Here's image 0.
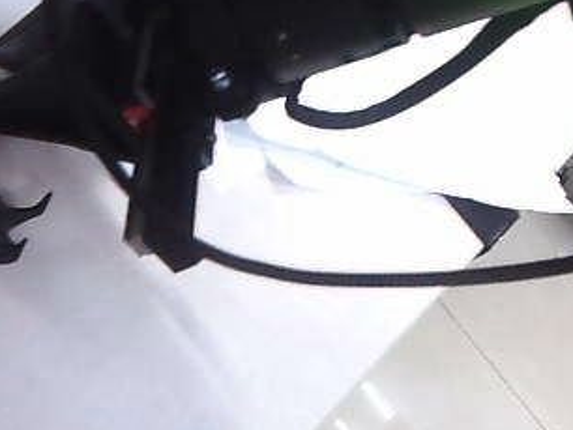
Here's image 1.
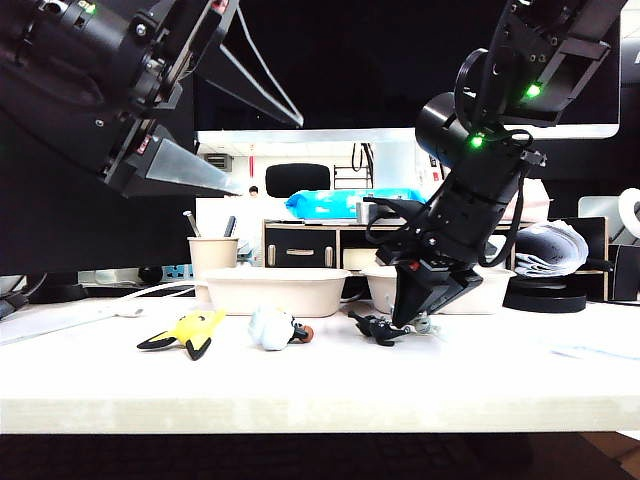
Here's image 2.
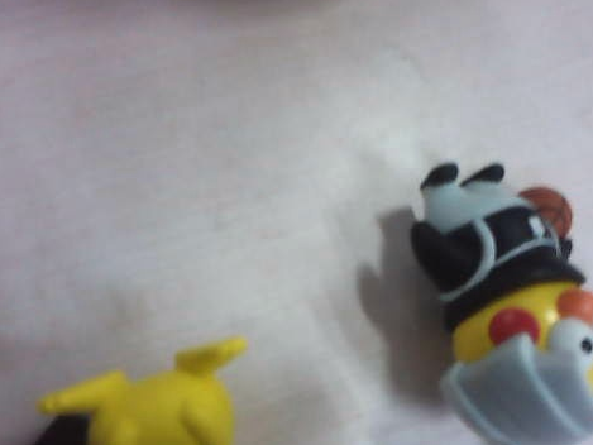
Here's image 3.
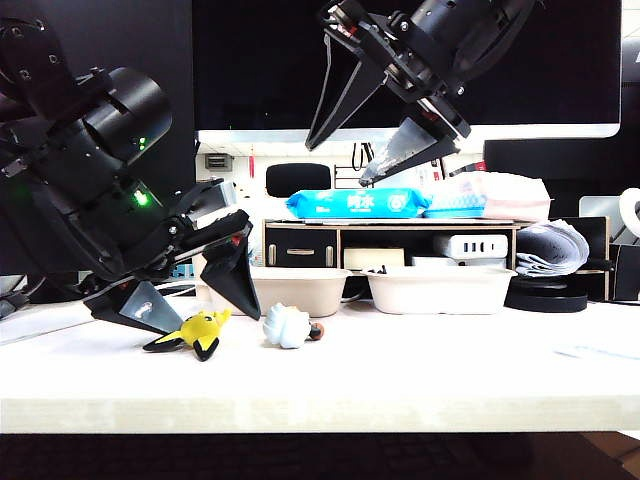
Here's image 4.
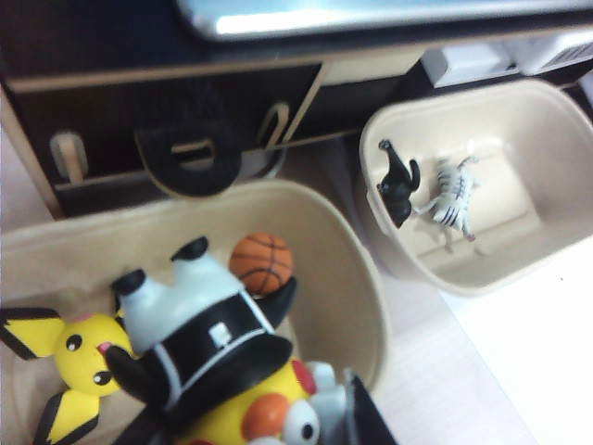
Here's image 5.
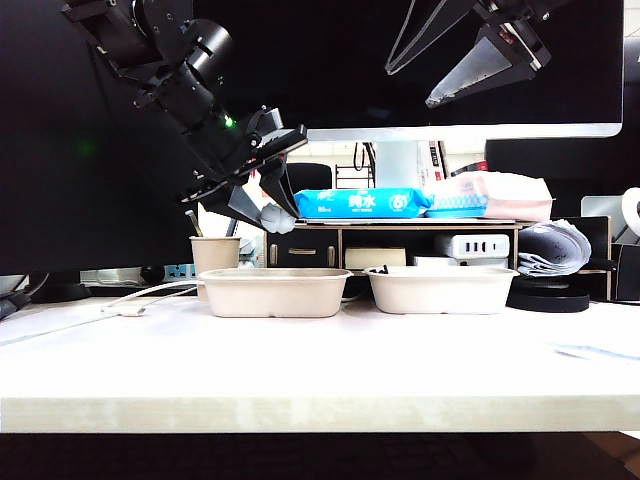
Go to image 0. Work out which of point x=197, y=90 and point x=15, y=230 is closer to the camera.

Point x=197, y=90.

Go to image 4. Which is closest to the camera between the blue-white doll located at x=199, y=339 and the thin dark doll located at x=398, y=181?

The blue-white doll.

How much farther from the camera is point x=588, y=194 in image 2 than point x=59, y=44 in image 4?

4.1cm.

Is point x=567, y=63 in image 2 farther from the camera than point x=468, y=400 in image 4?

No.

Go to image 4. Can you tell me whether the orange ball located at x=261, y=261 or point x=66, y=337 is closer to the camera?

The orange ball located at x=261, y=261.

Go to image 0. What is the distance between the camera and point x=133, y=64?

~23.7cm.

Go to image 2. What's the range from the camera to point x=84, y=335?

~11.2cm.

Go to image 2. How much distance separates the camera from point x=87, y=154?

~12.1cm.

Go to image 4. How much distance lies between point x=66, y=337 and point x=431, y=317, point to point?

~18.8cm.

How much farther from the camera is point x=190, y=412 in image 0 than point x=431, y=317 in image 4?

4.5cm.

